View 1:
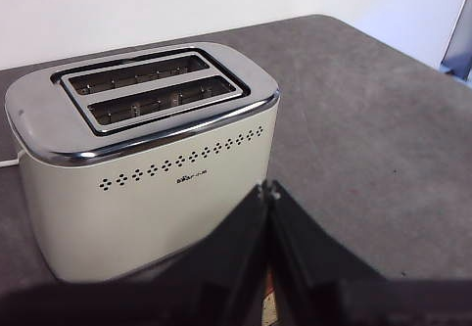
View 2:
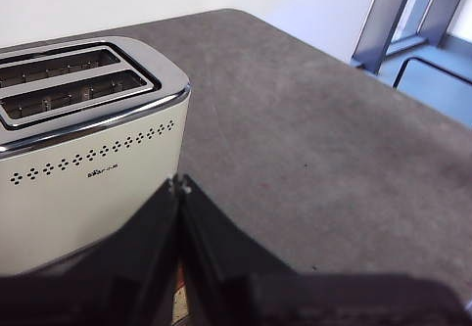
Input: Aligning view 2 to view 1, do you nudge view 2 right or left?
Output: right
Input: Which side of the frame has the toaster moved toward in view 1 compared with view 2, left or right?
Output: right
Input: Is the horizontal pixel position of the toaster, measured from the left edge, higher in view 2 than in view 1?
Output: no
